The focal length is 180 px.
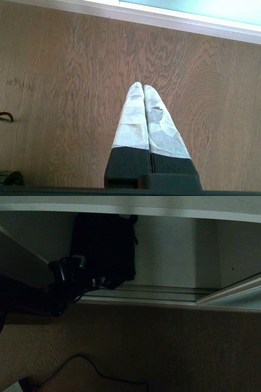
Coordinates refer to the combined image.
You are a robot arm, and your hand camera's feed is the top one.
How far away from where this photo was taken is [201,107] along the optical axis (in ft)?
1.949

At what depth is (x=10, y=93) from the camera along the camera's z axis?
1.803 feet

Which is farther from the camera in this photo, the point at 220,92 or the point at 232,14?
the point at 220,92

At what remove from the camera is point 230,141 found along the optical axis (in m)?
0.605

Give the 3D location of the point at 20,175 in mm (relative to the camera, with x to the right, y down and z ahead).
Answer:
(-352, 250, 542)

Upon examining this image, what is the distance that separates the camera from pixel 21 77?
551 mm

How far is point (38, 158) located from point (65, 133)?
12.0 cm

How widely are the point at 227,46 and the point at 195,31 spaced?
0.401 ft

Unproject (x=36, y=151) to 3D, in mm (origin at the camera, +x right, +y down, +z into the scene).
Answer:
(-308, 175, 557)

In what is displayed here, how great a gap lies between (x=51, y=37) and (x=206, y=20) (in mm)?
480

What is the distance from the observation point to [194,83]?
23.16 inches

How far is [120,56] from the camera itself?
57.1 cm

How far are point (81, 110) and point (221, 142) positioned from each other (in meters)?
0.487

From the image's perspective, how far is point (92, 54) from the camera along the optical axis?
1.854ft

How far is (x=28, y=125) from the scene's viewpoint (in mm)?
554
